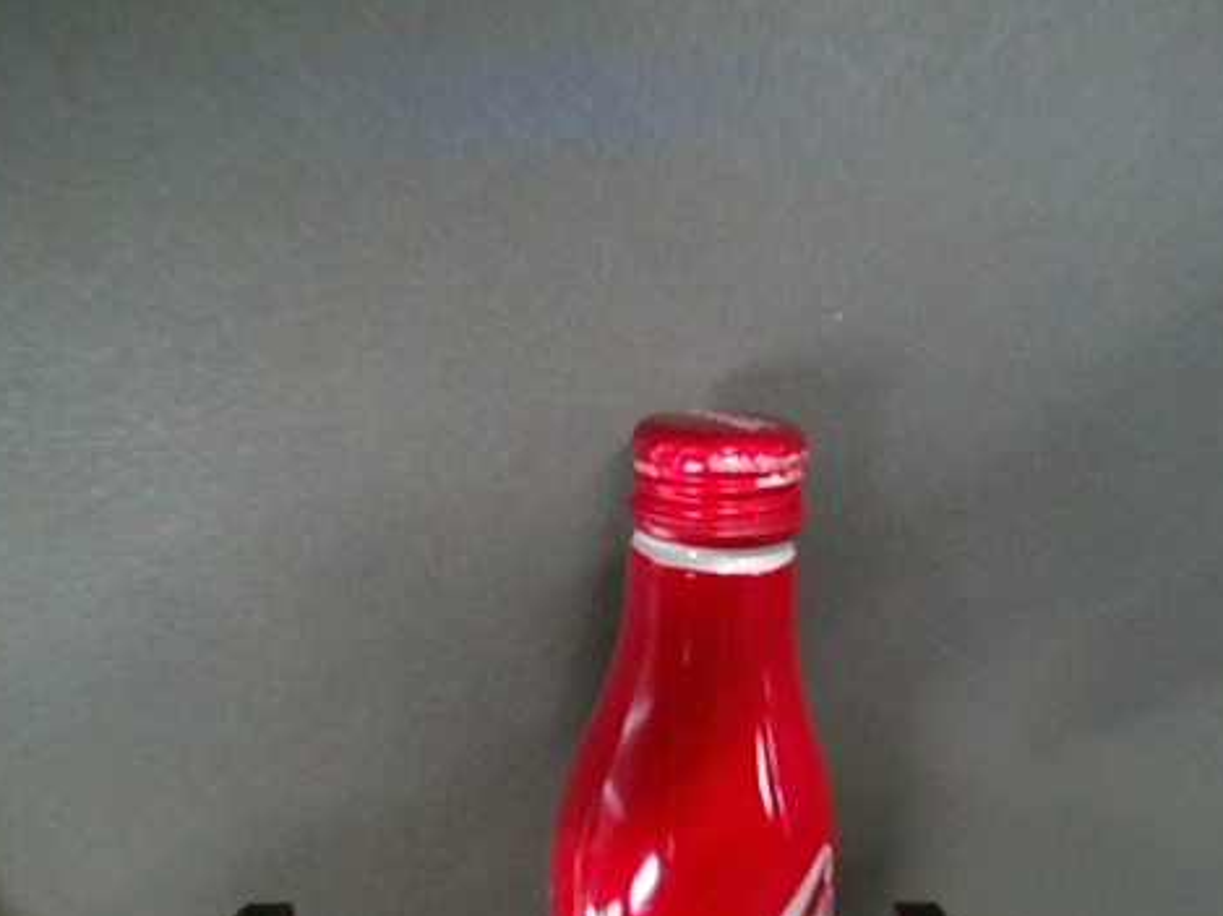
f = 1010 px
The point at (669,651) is 3 cm above the tabletop.
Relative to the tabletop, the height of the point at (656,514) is 3 cm.
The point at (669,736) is 4 cm above the tabletop.
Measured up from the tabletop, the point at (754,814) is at 4 cm.
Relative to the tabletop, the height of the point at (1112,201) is 0 cm.
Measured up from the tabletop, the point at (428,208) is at 0 cm.
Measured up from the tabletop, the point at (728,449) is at 3 cm.
